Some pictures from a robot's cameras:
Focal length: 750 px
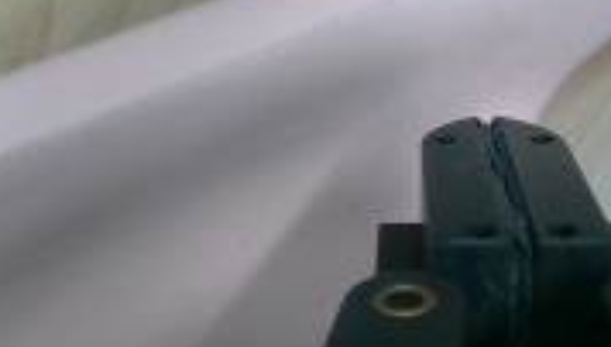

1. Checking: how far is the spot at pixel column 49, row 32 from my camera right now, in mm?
211 mm
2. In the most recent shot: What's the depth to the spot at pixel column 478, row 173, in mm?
104 mm
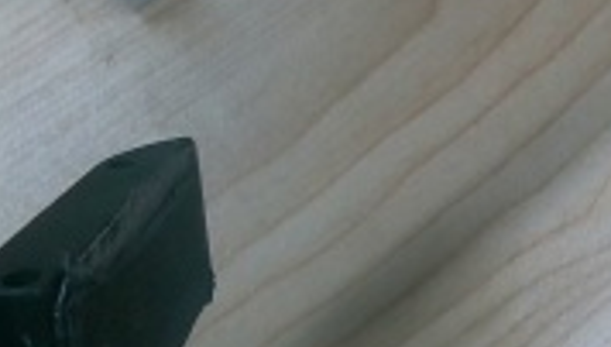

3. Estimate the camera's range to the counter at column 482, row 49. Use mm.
157 mm
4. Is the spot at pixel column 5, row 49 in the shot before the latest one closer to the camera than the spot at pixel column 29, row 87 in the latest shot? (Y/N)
N
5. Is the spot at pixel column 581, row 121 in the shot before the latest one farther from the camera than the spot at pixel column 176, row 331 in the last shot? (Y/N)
Y
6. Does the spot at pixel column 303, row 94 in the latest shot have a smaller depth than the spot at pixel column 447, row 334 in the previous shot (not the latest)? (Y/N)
N
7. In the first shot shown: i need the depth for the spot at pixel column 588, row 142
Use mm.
206 mm
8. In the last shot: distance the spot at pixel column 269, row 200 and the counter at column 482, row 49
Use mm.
55 mm
